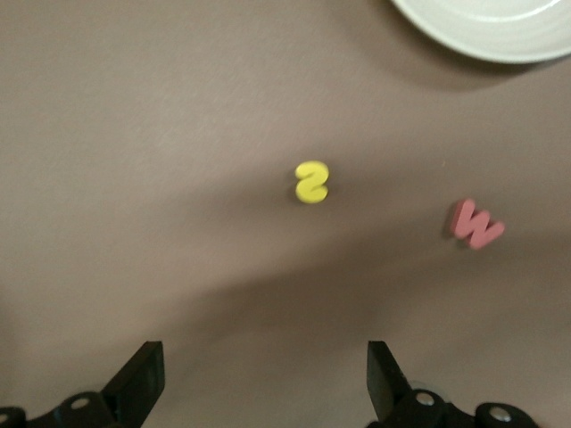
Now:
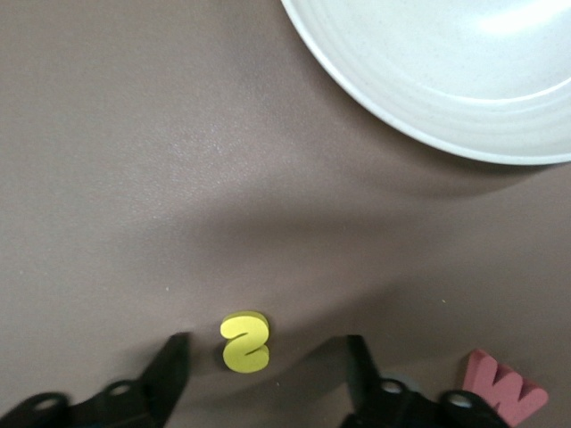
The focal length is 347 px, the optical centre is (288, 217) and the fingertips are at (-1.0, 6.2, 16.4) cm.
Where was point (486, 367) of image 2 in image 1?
[467, 207]
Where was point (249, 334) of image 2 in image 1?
[314, 175]
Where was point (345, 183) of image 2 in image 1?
[381, 75]
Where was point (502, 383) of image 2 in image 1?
[476, 219]
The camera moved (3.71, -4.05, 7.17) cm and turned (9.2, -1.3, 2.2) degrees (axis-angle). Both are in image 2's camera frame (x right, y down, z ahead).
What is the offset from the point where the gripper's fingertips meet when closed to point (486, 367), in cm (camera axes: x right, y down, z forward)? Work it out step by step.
Same point in image 1: (467, 207)
Lens distortion: small
Without the rotation = (467, 207) rotated by (-9.2, 1.3, -2.2) degrees = (479, 256)
Disparity in y = 256 - 367 = -111 px
Pixels from centre = 256 - 217 = 39 px
Depth = (focal length × move down - pixels from centre × move ahead) / disparity = (347 × (-4.05) - 39 × 7.17) / (-111) = (-1405.35 - 279.63) / (-111) = -1684.98 / (-111) = 15.2 cm
Right of the camera ≈ 8.8 cm
Down from the camera ≈ 6.7 cm
From the fingertips = (right, down, depth) - fingertips = (8.8, 6.7, 15.2) - (-1.0, 6.2, 16.4) = (9.8, 0.5, -1.2) cm
If I closed now, would that point be between the fingertips? no
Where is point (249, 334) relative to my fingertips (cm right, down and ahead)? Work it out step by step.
Same point in image 1: (314, 175)
Lens distortion: small
Without the rotation = (314, 175) rotated by (-9.2, 1.3, -2.2) degrees = (321, 230)
Disparity in y = 230 - 334 = -104 px
Pixels from centre = 230 - 217 = 13 px
Depth = (focal length × move down - pixels from centre × move ahead) / disparity = (347 × (-4.05) - 13 × 7.17) / (-104) = (-1405.35 - 93.21) / (-104) = -1498.56 / (-104) = 14.4 cm
Right of the camera = (x - centre x) × depth / focal length = (249 - 288) × 14.4 / 347 = -1.6 cm
Down from the camera = (y - centre y) × depth / focal length = (334 - 217) × 14.4 / 347 = 4.9 cm
From the fingertips = (right, down, depth) - fingertips = (-1.6, 4.9, 14.4) - (-1.0, 6.2, 16.4) = (-0.6, -1.3, -2.0) cm
If I closed now, would that point be between the fingertips? maybe
